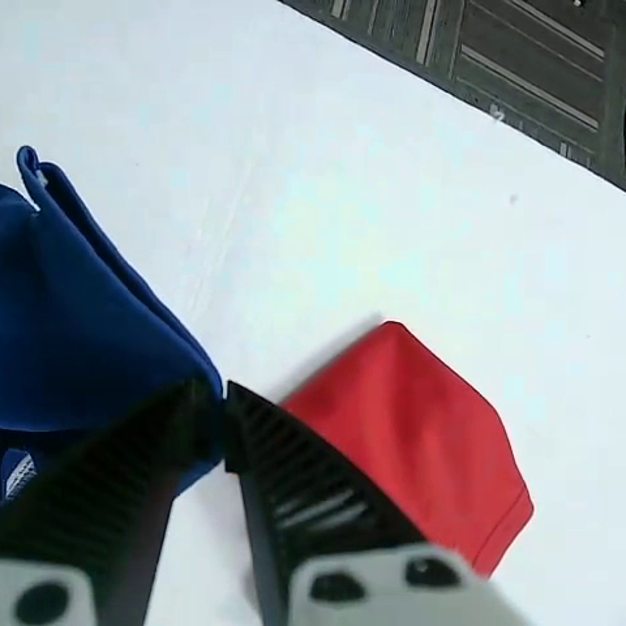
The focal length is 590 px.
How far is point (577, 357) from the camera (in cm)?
44.1
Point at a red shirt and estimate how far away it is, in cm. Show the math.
Position in the image: (414, 431)
Edge pixels: (334, 358), (523, 527)
Apparent span = sqrt((523 - 334)^2 + (527 - 358)^2) = 254 px
Real span: about 14.9 cm
Distance = focal length * real span / apparent span = 590 * 14.9 / 254 = 34.6 cm
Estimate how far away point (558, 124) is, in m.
1.555
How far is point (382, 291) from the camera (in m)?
0.393
